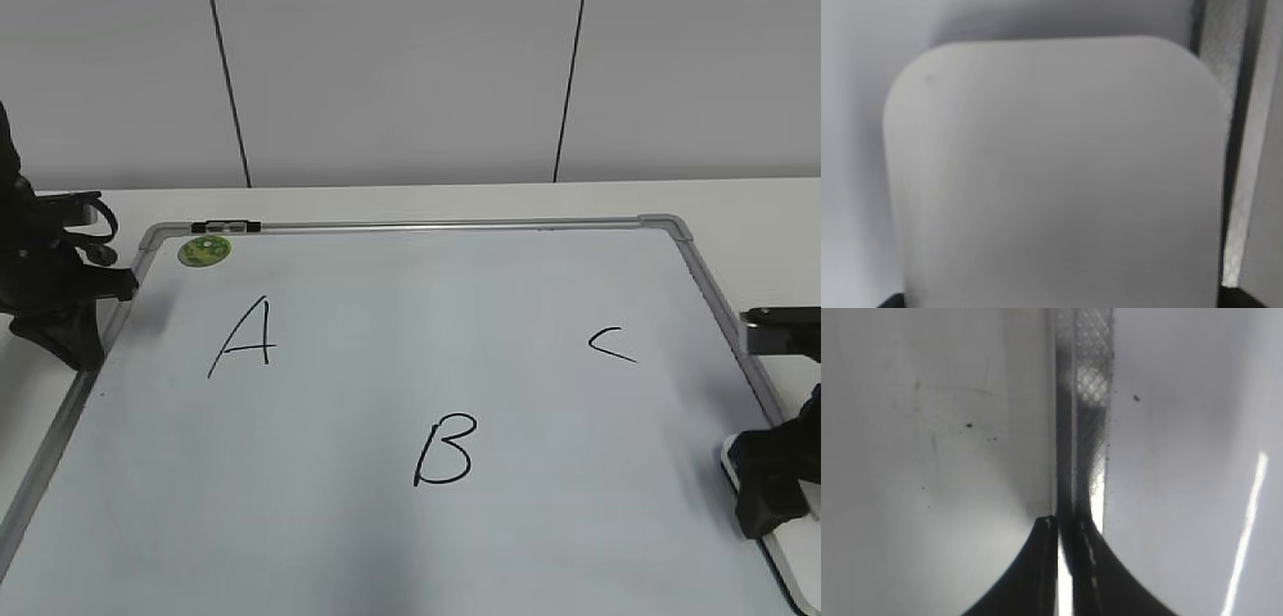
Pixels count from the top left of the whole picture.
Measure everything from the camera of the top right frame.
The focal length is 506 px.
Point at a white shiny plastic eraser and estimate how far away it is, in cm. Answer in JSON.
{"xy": [1056, 267], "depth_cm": 9.7}
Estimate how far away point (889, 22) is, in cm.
11.3
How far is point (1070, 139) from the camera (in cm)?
9.0
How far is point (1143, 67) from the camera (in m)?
0.086
